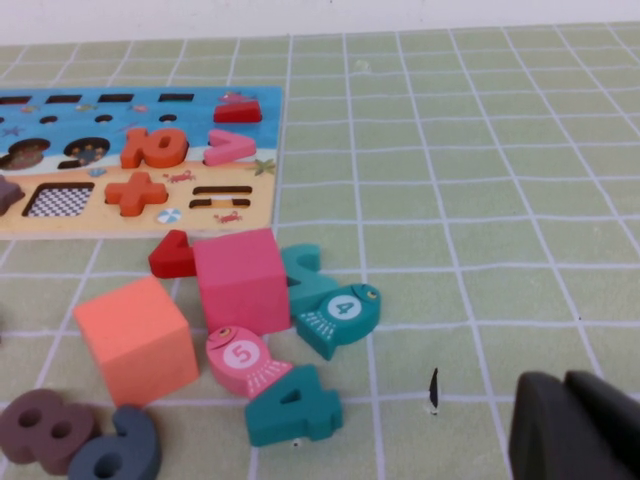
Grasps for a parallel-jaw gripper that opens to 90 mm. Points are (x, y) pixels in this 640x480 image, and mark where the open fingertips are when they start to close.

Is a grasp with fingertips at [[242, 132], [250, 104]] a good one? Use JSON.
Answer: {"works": true}

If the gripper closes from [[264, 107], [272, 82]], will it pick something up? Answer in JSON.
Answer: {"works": false, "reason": "misses"}

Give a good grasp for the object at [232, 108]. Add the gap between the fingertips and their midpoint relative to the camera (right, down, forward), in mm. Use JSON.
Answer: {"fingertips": [[197, 120], [278, 114]], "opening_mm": 59, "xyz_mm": [-54, -96, 446]}

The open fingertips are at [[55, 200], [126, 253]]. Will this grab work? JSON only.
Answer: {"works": false, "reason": "misses"}

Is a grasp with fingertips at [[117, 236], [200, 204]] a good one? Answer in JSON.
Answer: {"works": false, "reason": "misses"}

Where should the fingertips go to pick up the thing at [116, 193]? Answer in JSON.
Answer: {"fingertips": [[98, 218], [175, 185]]}

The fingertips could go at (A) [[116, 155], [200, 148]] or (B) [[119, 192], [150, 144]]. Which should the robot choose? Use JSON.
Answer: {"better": "A", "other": "finger_hits_object"}

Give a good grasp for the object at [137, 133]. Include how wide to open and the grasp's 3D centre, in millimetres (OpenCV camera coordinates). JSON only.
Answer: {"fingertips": [[110, 153], [203, 154]], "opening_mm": 62, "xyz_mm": [-104, -63, 407]}

